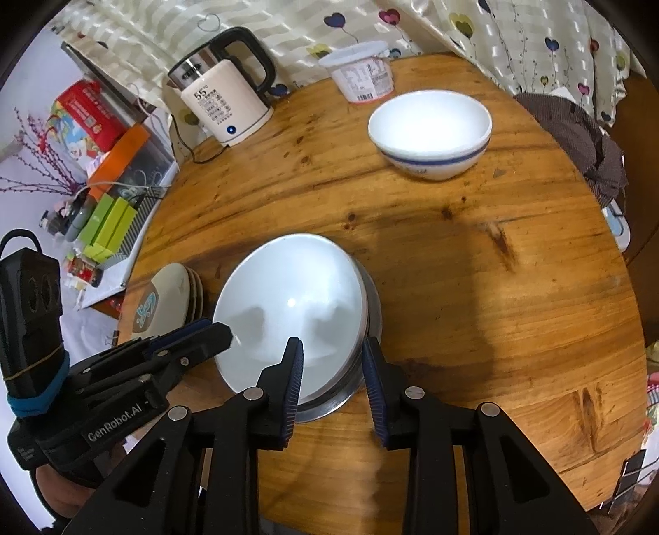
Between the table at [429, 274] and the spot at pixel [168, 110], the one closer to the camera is the table at [429, 274].
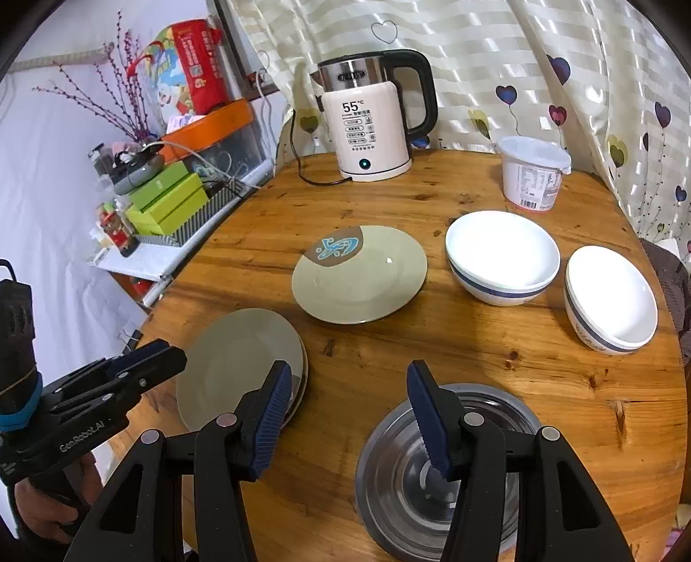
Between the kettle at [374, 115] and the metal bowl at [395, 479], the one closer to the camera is the metal bowl.
